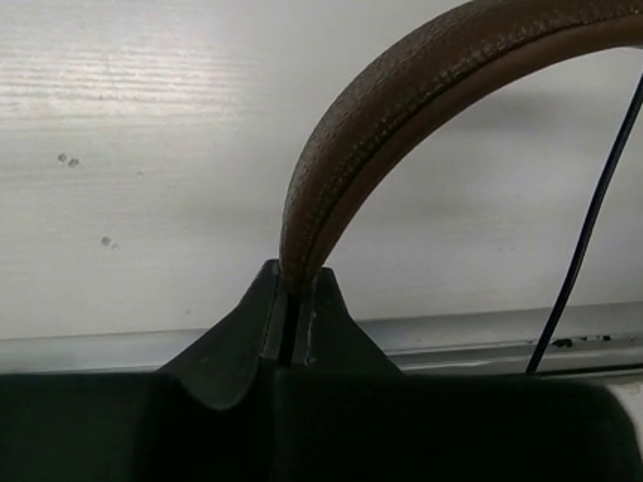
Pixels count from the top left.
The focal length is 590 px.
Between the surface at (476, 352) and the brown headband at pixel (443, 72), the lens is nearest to the brown headband at pixel (443, 72).
